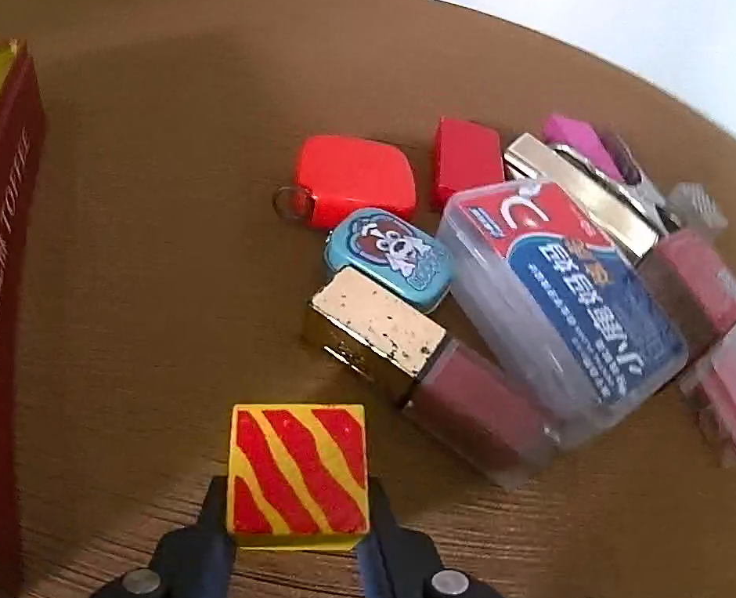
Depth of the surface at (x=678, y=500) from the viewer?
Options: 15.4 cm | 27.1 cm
15.4 cm
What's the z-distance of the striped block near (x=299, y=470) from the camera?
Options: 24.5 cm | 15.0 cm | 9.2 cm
9.2 cm
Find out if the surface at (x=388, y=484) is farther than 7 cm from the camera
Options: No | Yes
Yes
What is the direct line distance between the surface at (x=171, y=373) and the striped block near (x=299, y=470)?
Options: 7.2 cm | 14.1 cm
7.2 cm
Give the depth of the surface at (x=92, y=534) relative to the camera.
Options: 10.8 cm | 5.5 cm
10.8 cm
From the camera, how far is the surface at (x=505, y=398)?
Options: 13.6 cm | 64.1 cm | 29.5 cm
13.6 cm
